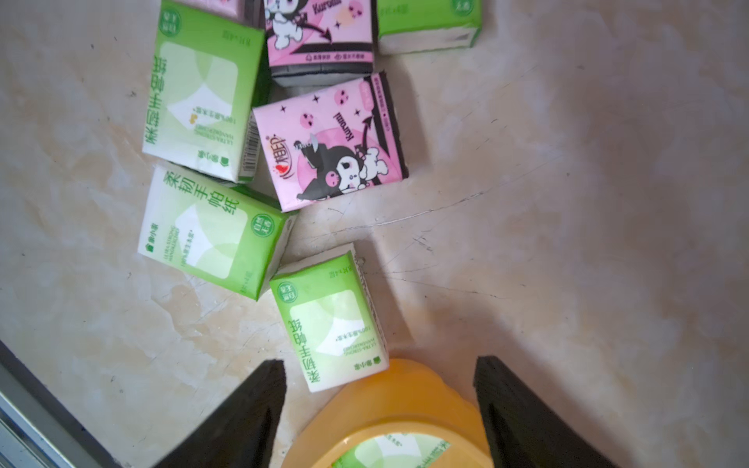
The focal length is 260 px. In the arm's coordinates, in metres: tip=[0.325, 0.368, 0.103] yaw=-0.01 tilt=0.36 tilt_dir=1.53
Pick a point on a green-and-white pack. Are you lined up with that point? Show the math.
Green-and-white pack: pixel (321, 293)
Spot straight below the gripper: (375, 303)
Error right in the image ≈ -0.032 m
Error up in the image ≈ 0.011 m
Image right, in the arm's axes = (cos(yaw), sin(yaw)) = (cos(-0.01), sin(-0.01)) = (1.000, -0.010)
Image up, in the arm's axes = (-sin(yaw), cos(yaw)) = (0.010, 1.000)
Move = error right × image right + error up × image up = -0.032 × (1.000, -0.010) + 0.011 × (0.010, 1.000) = (-0.032, 0.011) m
Target = tip + move = (0.325, 0.368) + (-0.032, 0.011) = (0.293, 0.379) m
Distance to move = √((-0.032)² + 0.011²) = 0.034 m
Lined up (within 0.02 m)? 0.034 ≥ 0.02, so no
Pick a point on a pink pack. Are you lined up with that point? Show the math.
Pink pack: pixel (329, 132)
Spot straight below the gripper: (375, 303)
Error right in the image ≈ -0.026 m
Error up in the image ≈ 0.094 m
Image right, in the arm's axes = (cos(yaw), sin(yaw)) = (cos(-0.01), sin(-0.01)) = (1.000, -0.010)
Image up, in the arm's axes = (-sin(yaw), cos(yaw)) = (0.010, 1.000)
Move = error right × image right + error up × image up = -0.026 × (1.000, -0.010) + 0.094 × (0.010, 1.000) = (-0.025, 0.094) m
Target = tip + move = (0.325, 0.368) + (-0.025, 0.094) = (0.300, 0.462) m
Distance to move = √((-0.025)² + 0.094²) = 0.097 m
Lined up (within 0.02 m)? 0.097 ≥ 0.02, so no
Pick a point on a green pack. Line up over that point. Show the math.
Green pack: pixel (212, 231)
Spot straight below the gripper: (375, 303)
Error right in the image ≈ -0.093 m
Error up in the image ≈ 0.044 m
Image right, in the arm's axes = (cos(yaw), sin(yaw)) = (cos(-0.01), sin(-0.01)) = (1.000, -0.010)
Image up, in the arm's axes = (-sin(yaw), cos(yaw)) = (0.010, 1.000)
Move = error right × image right + error up × image up = -0.093 × (1.000, -0.010) + 0.044 × (0.010, 1.000) = (-0.093, 0.045) m
Target = tip + move = (0.325, 0.368) + (-0.093, 0.045) = (0.232, 0.413) m
Distance to move = √((-0.093)² + 0.045²) = 0.103 m
Lined up already (within 0.02 m)? 0.103 ≥ 0.02, so no
